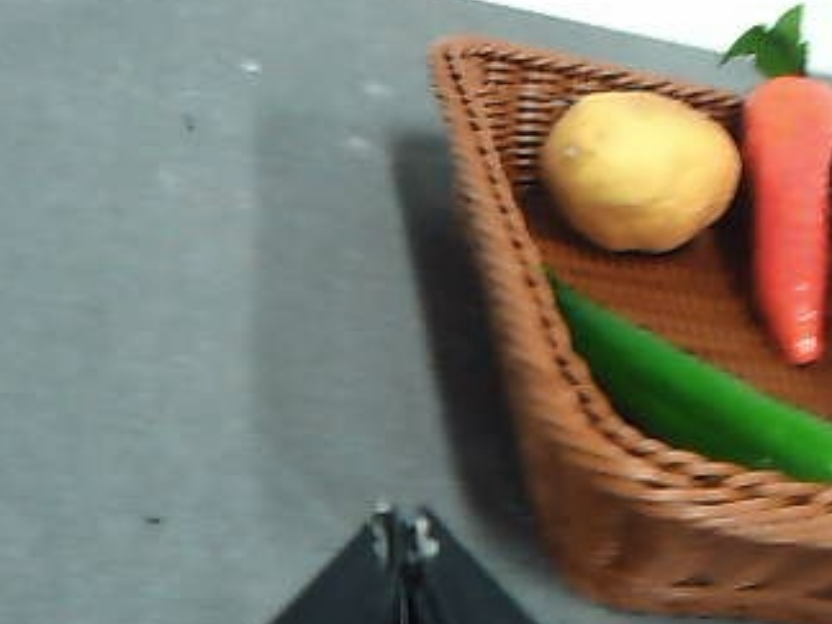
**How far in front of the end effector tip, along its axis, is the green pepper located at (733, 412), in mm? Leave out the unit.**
193

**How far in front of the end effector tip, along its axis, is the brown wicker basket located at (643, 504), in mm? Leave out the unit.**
115

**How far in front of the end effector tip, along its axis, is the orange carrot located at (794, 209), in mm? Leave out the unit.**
331

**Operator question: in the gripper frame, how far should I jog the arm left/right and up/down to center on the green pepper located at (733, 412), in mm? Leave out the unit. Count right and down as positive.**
[96, 74]

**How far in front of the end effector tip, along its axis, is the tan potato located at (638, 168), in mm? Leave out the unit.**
313

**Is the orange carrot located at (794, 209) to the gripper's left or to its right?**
right

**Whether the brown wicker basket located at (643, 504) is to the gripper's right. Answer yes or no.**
Yes.

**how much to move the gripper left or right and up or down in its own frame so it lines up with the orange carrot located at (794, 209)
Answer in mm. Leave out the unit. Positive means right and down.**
[154, 51]

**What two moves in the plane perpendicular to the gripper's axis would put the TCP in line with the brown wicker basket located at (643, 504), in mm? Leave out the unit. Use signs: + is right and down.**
[54, 60]

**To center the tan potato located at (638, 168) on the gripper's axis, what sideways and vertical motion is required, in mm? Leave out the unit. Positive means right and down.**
[88, 30]

